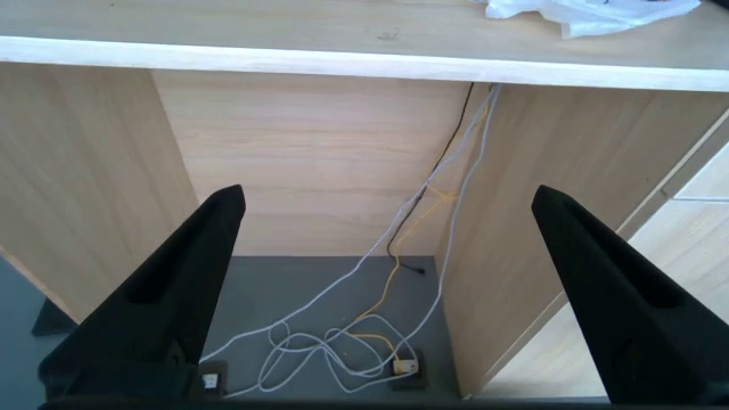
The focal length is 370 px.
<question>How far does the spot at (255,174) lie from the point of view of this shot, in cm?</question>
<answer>99.2 centimeters, roughly.</answer>
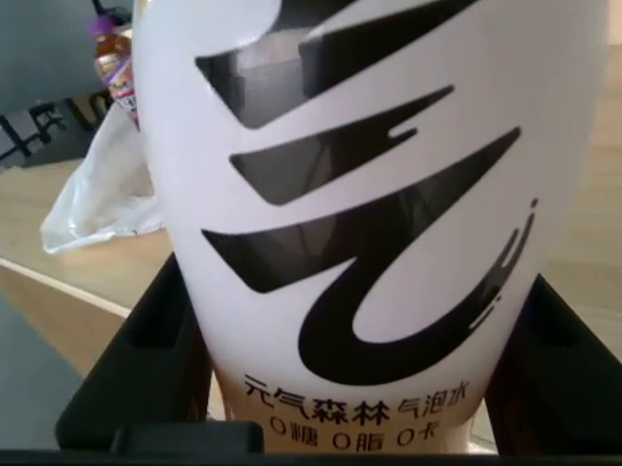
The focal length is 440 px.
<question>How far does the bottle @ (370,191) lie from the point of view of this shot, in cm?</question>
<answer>5.4 centimeters, roughly.</answer>
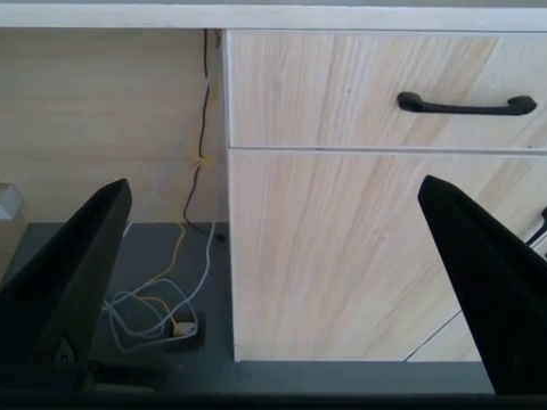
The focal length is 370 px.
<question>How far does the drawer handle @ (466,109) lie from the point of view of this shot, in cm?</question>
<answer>37.7 centimeters, roughly.</answer>
